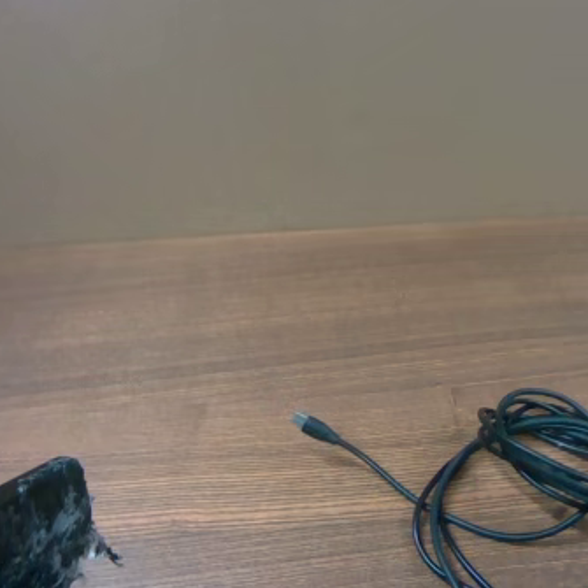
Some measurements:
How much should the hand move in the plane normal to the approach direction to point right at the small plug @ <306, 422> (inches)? 1.4 inches left and 5.6 inches down
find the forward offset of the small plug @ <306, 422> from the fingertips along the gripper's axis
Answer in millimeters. 192 millimeters
